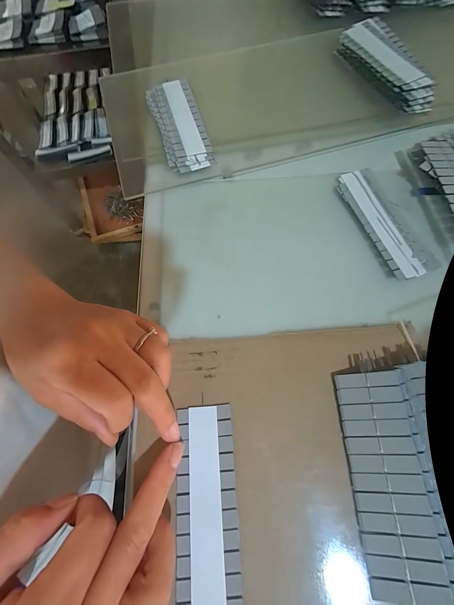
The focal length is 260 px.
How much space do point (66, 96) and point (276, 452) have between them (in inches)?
51.19

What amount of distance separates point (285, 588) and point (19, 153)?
107.8 cm

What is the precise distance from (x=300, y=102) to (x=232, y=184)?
0.305m

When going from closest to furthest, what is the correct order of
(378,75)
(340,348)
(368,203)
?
(340,348), (368,203), (378,75)

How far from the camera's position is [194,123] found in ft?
0.933

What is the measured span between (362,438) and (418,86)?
0.362 metres

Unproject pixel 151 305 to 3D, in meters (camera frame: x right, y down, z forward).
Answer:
(-0.067, 0.003, 0.230)

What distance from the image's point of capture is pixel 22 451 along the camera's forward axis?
0.660 feet

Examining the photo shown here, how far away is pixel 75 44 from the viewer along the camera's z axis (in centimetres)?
56.6

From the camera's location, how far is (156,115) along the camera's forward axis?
0.956 feet

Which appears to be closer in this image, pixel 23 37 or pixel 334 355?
pixel 334 355

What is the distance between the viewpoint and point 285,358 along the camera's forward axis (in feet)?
0.675

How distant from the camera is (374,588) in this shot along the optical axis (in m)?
0.153

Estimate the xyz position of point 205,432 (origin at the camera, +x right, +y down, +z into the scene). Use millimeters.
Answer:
(-15, 93, 185)

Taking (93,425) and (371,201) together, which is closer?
(93,425)

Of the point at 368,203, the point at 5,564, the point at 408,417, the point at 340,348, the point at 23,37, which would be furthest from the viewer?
the point at 23,37

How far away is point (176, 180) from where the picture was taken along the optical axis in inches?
10.41

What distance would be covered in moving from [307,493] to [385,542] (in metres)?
0.050

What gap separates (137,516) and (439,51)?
2.419ft

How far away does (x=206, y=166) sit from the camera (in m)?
0.267

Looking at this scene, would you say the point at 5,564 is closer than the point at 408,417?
Yes

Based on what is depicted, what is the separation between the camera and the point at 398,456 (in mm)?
169

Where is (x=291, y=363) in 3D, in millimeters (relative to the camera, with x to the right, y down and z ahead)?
(51, 48, 205)
